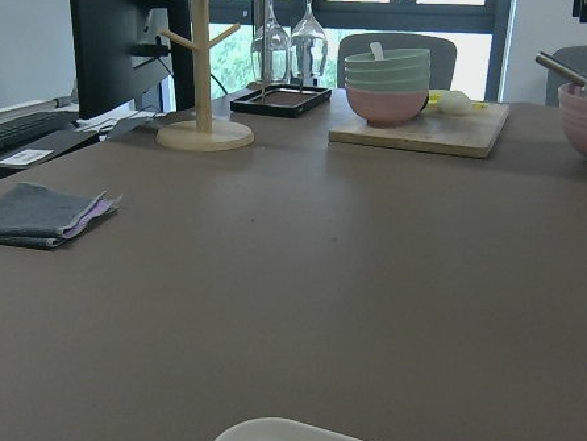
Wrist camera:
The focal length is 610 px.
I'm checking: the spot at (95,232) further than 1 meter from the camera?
no
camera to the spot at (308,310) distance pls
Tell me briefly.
0.475 meters.
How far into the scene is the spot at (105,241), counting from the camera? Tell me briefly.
0.581 meters or so.
